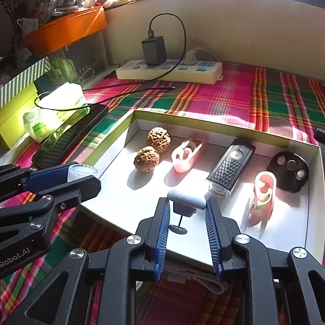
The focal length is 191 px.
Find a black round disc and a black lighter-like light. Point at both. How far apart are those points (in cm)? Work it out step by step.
Black round disc: pixel (292, 171), depth: about 17.5 cm
Black lighter-like light: pixel (230, 168), depth: about 18.2 cm
Difference in the image plane: about 6.7 cm
Depth difference = 18.2 - 17.5 = 0.7 cm
Total distance = sqrt(difference in the image plane^2 + depth difference^2) = sqrt(6.7^2 + 0.7^2) = 6.7 cm
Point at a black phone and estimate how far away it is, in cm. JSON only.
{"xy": [69, 141], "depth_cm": 26.5}
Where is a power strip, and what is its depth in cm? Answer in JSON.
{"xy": [189, 73], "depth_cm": 36.1}
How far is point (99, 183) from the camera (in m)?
0.138
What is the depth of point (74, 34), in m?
0.344
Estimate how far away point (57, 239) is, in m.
0.163
